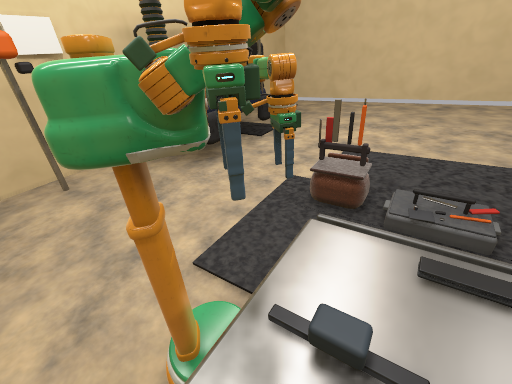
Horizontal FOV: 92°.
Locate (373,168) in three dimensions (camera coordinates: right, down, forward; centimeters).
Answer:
(130.1, -26.0, 275.6)

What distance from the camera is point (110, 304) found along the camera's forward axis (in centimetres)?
146.5

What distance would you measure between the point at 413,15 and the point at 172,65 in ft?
23.344

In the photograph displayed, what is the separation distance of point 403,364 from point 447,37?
279.77 inches

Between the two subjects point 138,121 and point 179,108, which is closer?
point 179,108

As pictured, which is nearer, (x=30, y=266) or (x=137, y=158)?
(x=137, y=158)

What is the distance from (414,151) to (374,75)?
402.9 cm

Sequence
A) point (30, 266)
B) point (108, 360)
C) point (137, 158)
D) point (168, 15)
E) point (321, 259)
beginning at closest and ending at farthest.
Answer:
point (137, 158) → point (321, 259) → point (108, 360) → point (30, 266) → point (168, 15)

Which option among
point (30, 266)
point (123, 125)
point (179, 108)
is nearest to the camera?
point (179, 108)

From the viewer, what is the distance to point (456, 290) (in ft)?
1.666

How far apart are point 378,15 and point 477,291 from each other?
23.377 feet

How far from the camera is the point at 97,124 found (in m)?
0.470

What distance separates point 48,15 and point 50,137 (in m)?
3.569

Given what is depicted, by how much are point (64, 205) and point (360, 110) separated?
5.460 metres

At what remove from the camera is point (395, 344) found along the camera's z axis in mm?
425

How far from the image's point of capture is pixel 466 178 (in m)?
2.413

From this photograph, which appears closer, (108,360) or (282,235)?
(108,360)

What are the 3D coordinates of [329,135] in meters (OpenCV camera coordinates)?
(0.612, -0.471, 2.073)

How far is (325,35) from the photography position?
6457mm

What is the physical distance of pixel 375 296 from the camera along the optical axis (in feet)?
1.670

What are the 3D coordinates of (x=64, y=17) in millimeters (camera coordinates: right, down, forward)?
(-2243, -2044, 2914)

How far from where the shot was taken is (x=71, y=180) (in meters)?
3.145

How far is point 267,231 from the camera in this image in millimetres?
1917
